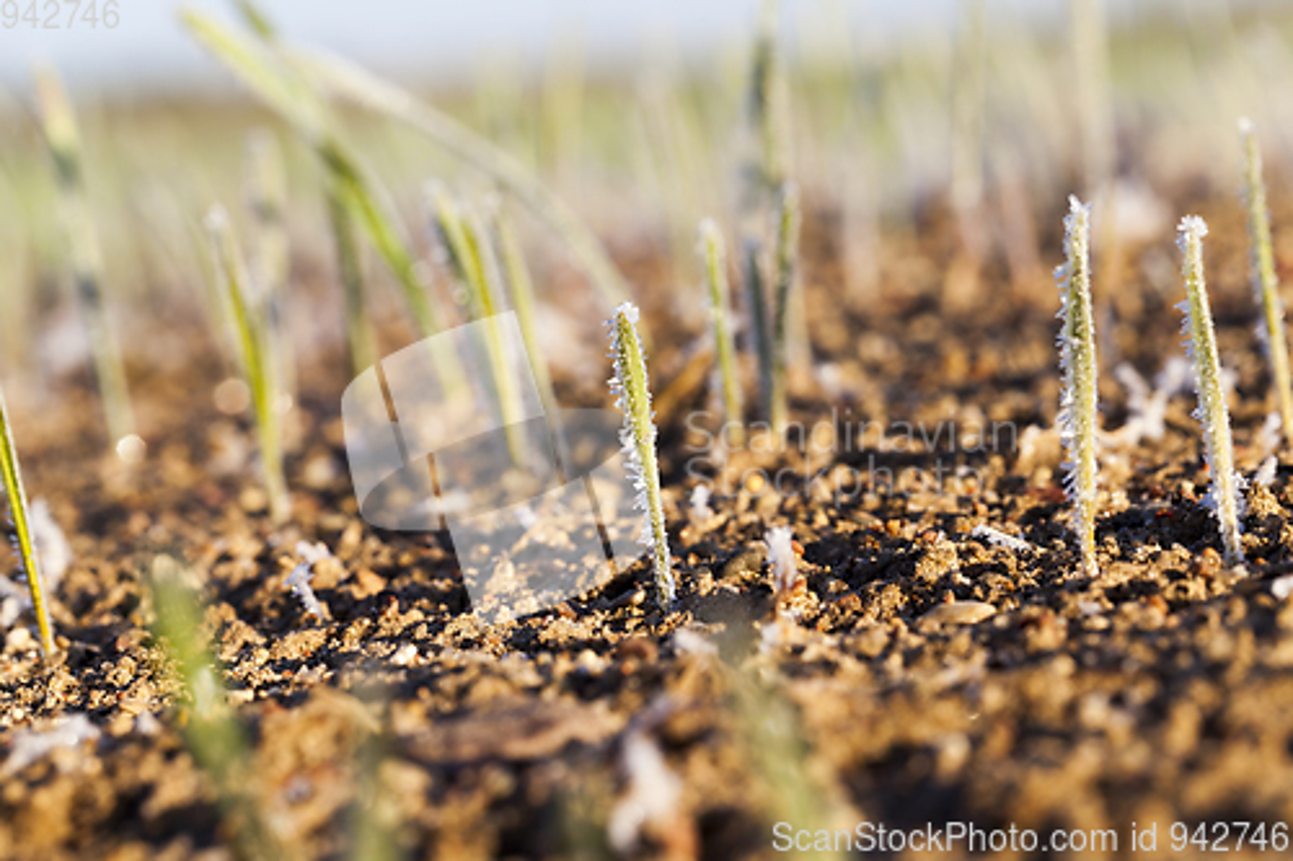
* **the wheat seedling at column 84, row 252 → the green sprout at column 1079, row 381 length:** 7 in.
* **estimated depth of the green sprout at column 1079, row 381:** 6 in.
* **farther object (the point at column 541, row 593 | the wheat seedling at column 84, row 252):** The wheat seedling at column 84, row 252.
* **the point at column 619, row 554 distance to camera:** 7 in.
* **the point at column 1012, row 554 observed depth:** 6 in.
